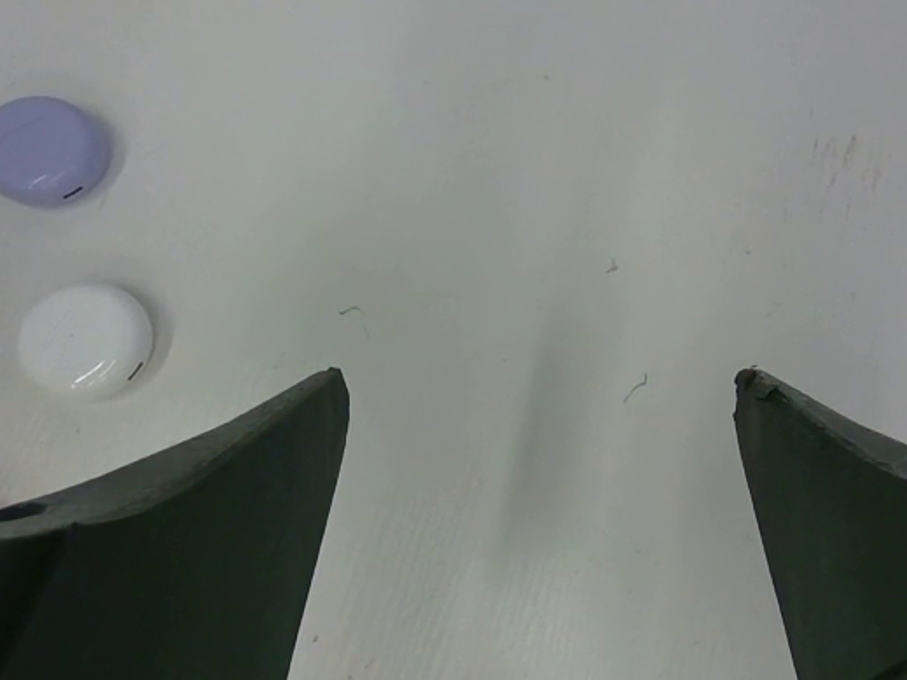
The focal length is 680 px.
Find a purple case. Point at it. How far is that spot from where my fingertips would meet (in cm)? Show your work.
Where the fingertips would meet: pixel (540, 383), depth ~ 14.9 cm
Purple case: pixel (51, 151), depth ~ 28.9 cm
Ahead = object depth - fingertip depth = 28.9 - 14.9 = 14.0 cm
Right of the fingertips ~ -21.1 cm
Down from the fingertips ~ -8.3 cm
Straight-line distance = sqrt(ahead**2 + right**2 + down**2) = sqrt(14.0**2 + (-21.1)**2 + (-8.3)**2) = 26.6 cm
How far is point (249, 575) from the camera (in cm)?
10.0
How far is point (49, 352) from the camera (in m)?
0.268
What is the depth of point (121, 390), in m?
0.285
